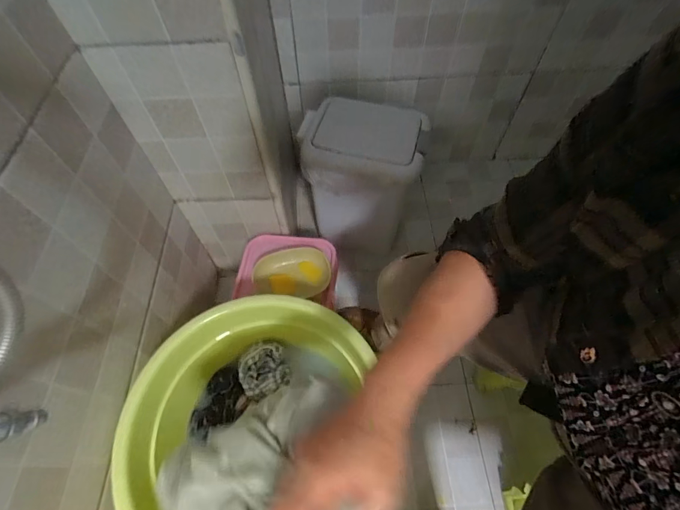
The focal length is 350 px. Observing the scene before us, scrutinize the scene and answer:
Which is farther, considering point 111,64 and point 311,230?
point 311,230

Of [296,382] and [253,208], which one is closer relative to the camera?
[296,382]

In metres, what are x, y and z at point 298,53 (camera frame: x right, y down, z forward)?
(-0.097, -0.474, 0.833)

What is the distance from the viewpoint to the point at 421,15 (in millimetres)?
823

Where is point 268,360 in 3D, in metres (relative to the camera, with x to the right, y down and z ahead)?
(-0.129, 0.189, 0.635)

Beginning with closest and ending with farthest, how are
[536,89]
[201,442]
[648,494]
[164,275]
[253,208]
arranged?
[648,494] → [201,442] → [164,275] → [253,208] → [536,89]

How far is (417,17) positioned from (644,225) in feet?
2.66

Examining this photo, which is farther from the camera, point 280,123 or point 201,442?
point 280,123

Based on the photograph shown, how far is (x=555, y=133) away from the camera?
3.569ft

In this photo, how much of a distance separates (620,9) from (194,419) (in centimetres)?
121.1

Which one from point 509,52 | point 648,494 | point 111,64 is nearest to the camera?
point 648,494

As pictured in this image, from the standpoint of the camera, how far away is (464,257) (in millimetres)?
356

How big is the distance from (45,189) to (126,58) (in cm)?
20.2

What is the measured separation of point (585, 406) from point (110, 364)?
1.785 feet

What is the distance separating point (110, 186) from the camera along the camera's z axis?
50.3 centimetres

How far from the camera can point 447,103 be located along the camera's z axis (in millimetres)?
992

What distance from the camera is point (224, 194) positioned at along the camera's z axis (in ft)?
2.25

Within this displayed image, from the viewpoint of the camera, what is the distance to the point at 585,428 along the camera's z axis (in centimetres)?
28.2

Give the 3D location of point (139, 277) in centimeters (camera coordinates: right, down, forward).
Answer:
(-32.2, 3.6, 56.8)

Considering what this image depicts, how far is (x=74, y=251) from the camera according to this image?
0.42 meters

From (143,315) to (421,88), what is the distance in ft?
2.73

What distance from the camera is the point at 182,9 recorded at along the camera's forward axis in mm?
407

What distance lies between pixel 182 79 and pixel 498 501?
0.92m
